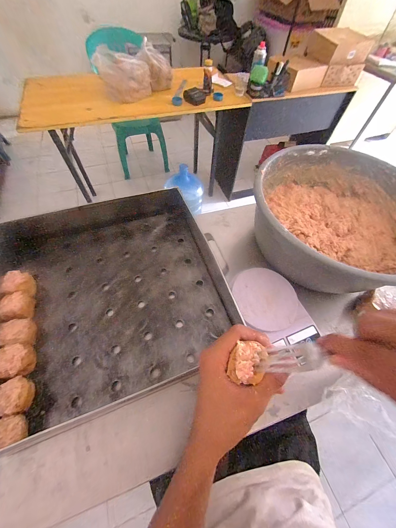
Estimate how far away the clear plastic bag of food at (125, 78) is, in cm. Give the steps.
Edge pixels: (98, 74), (150, 74)
True span ≈ 25.8 cm
Span in the image = 150 − 98 = 52 px
Focal length ≈ 200 px
Distance from the camera = focal length × true span / span in the image = 200 × 25.8 / 52 = 99.2 cm
